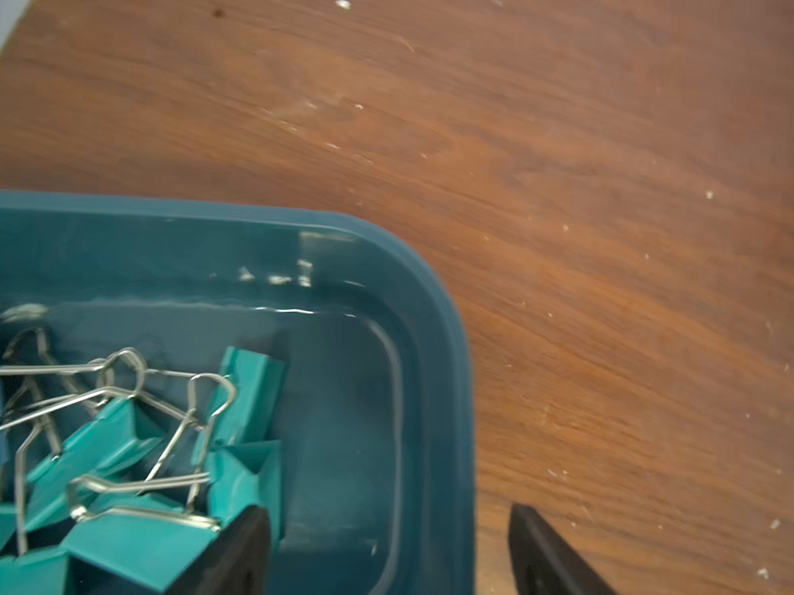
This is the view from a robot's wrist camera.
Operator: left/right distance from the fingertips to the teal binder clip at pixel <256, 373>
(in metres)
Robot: 0.057 metres to the left.
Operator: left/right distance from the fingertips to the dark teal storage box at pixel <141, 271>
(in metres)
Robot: 0.105 metres to the left.
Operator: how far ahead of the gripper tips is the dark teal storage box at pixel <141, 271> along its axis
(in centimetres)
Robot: 7.5 centimetres.
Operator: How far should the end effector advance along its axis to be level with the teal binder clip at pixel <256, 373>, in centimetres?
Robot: 6.1 centimetres.
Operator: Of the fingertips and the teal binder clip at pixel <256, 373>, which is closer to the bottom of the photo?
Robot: The fingertips.
